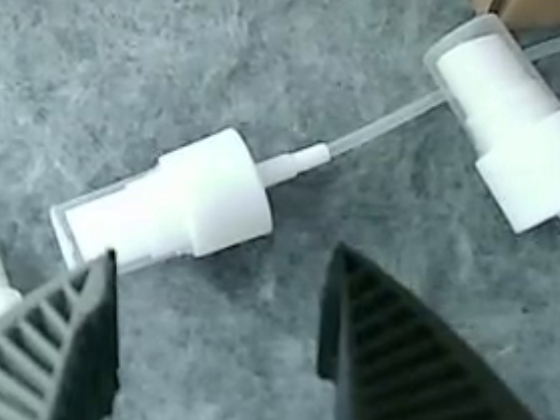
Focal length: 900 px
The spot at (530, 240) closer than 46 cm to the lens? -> yes
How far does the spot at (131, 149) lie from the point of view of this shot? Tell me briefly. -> About 19.2 cm.
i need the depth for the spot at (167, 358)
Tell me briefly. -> Maybe 18.3 cm.
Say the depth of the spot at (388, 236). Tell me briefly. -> Estimated at 18.6 cm.
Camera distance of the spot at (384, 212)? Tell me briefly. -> 18.7 cm or so.
